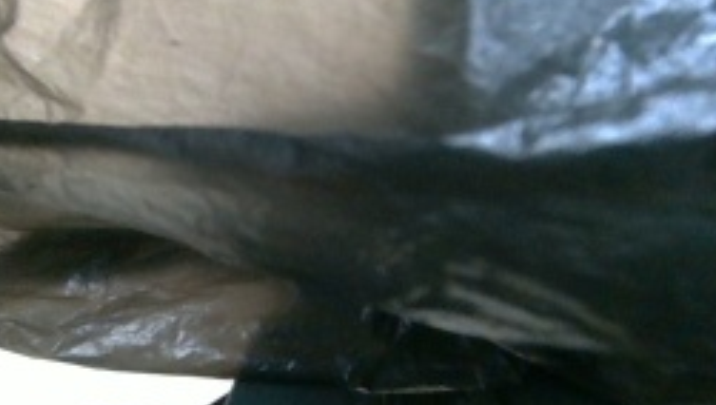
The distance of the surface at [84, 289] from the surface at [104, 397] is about 16.1 centimeters.
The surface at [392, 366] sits 7.0 centimeters from the camera.
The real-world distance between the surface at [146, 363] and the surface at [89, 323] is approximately 0.9 centimeters.
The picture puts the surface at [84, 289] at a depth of 7.3 centimeters.
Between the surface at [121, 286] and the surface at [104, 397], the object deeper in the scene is the surface at [104, 397].
